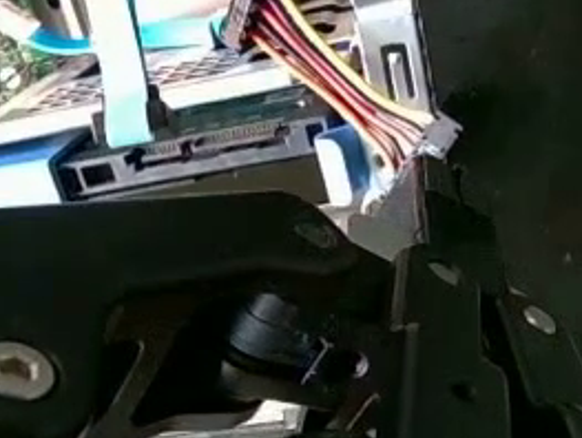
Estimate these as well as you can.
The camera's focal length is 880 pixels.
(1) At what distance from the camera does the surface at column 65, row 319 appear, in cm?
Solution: Its depth is about 8.5 cm.
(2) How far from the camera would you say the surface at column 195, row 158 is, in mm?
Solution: Approximately 214 mm.
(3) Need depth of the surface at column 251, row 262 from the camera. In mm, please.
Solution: 107 mm, roughly.
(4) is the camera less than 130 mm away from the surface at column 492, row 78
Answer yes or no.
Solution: no
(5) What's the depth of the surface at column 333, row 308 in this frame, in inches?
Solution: Around 4.6 in.
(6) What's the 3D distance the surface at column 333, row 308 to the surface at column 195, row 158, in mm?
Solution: About 106 mm.
